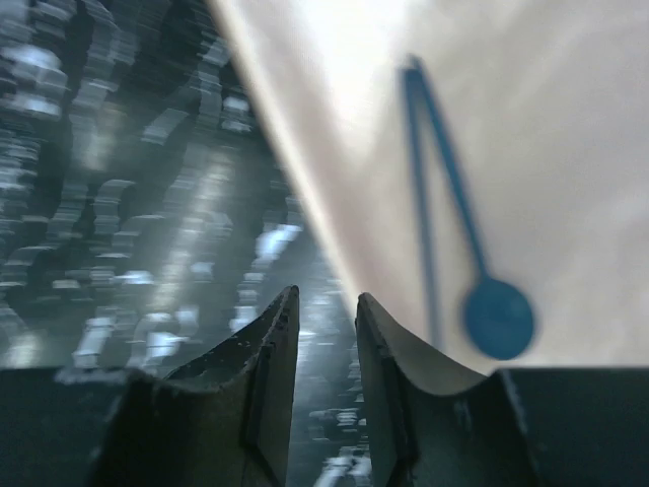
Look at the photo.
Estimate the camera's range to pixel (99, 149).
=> Pixel (99, 149) sits about 9.9 inches away.
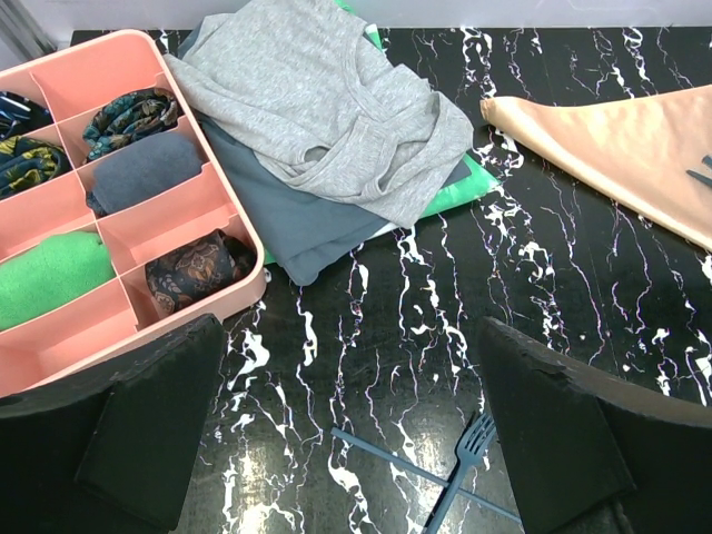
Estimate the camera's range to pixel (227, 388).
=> Pixel (227, 388) sits about 15.8 inches away.
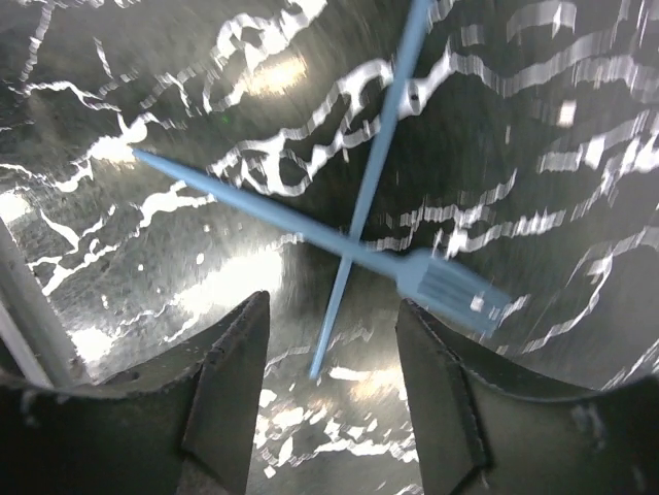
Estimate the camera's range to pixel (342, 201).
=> Pixel (342, 201) sits about 7.2 inches away.
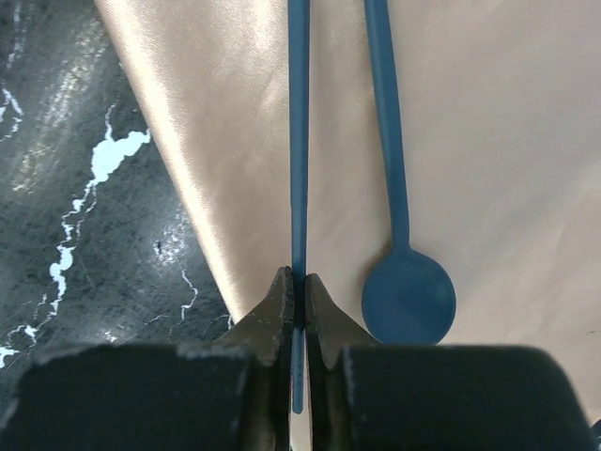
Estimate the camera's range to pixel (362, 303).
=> Pixel (362, 303) sits about 6.5 inches away.
